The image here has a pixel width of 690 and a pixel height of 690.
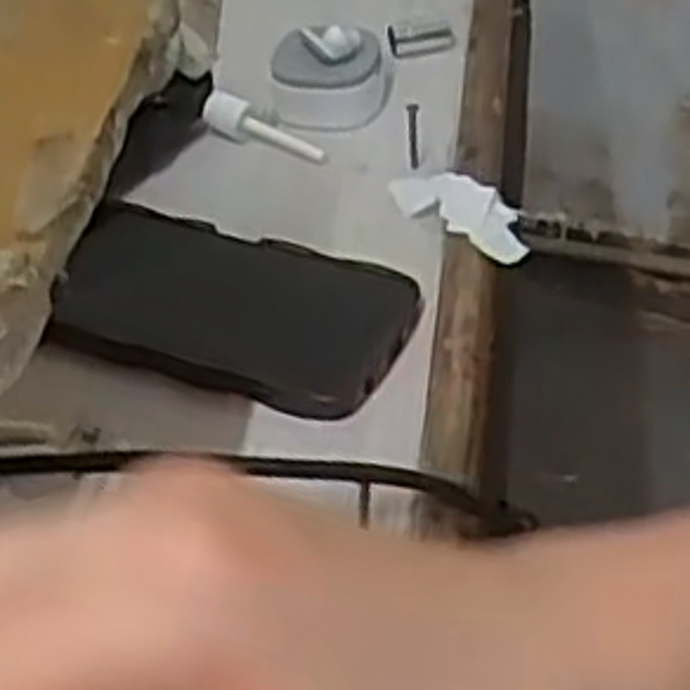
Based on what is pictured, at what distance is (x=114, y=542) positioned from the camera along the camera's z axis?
199 millimetres

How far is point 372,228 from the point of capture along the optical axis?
1.985 ft

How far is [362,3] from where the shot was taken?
869 millimetres

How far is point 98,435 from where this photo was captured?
537mm

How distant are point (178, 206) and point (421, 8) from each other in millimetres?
294

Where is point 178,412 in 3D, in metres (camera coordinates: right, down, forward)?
(-0.064, 0.026, 0.535)

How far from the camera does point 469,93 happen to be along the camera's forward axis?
0.690 m

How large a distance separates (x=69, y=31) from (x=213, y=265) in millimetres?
165

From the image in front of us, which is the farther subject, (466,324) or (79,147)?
(466,324)

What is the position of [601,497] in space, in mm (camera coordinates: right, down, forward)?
(279, 165, 1516)

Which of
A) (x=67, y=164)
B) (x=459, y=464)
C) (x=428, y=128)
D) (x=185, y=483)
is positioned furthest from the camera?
(x=428, y=128)

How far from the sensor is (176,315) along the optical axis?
56.3 cm

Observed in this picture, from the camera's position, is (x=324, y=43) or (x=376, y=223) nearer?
(x=376, y=223)

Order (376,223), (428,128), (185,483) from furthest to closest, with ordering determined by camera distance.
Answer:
(428,128), (376,223), (185,483)

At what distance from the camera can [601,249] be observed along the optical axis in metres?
1.699

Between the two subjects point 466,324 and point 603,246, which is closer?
point 466,324

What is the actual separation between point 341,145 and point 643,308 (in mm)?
1127

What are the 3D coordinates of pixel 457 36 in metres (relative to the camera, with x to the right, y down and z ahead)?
(0.060, -0.165, 0.733)

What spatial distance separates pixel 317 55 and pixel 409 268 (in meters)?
0.155

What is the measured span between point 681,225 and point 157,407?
3.965 ft

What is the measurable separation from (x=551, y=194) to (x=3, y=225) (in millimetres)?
1329

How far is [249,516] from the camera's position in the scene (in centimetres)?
20.7

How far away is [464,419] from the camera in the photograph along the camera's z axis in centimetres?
51.0
